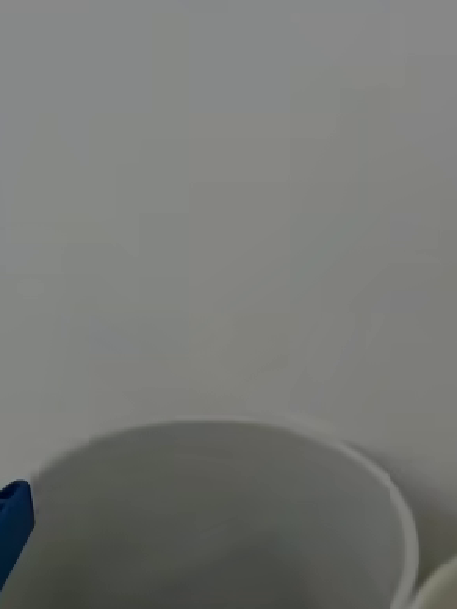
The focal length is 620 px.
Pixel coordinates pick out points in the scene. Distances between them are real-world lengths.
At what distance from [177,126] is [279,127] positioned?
6.8 cm

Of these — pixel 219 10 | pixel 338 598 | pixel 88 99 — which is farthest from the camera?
pixel 88 99

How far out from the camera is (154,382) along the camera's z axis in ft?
1.400

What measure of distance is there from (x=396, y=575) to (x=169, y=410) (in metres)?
0.196

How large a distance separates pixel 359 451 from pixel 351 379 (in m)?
0.045

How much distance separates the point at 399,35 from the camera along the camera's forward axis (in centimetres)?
27.8

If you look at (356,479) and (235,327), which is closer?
(356,479)

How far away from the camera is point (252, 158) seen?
13.17 inches

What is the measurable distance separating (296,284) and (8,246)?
249 mm

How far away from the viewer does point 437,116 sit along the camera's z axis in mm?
276

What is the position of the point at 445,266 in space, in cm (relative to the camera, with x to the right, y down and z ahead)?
(10.4, -1.8, 29.0)

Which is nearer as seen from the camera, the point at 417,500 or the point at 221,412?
the point at 417,500

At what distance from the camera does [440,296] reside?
0.967 feet

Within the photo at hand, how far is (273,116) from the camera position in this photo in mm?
321

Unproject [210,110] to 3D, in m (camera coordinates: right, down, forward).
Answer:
(-0.010, -0.107, 0.343)

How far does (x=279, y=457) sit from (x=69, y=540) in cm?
12.8

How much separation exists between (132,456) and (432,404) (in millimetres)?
176

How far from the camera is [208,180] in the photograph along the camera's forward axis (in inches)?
13.96

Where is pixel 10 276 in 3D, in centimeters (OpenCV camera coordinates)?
(-16.9, -2.2, 48.6)

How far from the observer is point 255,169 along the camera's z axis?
336 millimetres

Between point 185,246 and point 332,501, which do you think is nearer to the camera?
point 332,501

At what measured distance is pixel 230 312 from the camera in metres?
0.369

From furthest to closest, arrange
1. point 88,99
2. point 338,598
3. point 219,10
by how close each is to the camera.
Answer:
point 88,99
point 338,598
point 219,10
